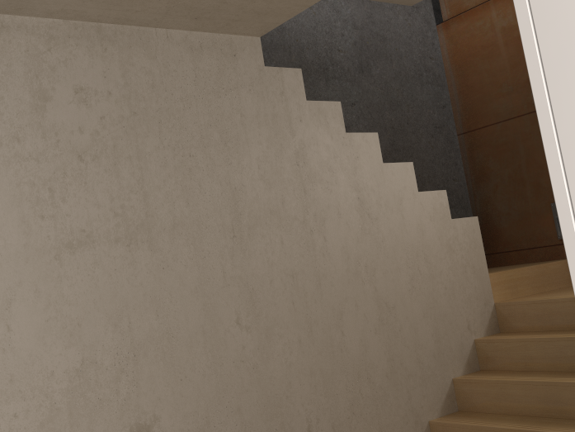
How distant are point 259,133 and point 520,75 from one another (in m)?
2.65

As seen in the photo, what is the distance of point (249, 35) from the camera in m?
3.76

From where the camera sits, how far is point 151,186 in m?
3.28

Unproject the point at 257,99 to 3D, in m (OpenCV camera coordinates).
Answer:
(-0.15, -0.60, 3.74)

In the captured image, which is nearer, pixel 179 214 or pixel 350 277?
pixel 179 214

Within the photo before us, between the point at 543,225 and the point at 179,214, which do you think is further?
the point at 543,225

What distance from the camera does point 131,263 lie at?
3.16 metres

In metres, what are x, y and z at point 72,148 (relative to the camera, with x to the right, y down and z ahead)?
(-0.92, -0.29, 3.07)

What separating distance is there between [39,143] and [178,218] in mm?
718

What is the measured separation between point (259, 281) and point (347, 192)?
0.79 m

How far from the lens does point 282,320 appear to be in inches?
142

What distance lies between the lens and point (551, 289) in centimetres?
502

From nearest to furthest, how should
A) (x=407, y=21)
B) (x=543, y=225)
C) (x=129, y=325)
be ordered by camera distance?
(x=129, y=325) < (x=543, y=225) < (x=407, y=21)

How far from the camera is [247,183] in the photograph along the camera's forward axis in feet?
11.9

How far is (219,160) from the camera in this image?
3.54 m

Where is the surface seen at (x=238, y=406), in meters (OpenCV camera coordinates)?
(-0.23, 0.87, 3.39)

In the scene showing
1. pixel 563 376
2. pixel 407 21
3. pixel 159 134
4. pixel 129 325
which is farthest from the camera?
pixel 407 21

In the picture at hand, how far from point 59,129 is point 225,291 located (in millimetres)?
1065

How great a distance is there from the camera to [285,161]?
3.79m

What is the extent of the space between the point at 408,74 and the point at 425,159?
26.7 inches

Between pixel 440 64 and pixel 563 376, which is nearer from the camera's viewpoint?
pixel 563 376

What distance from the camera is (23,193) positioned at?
291 cm

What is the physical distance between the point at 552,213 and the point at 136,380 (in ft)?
11.5
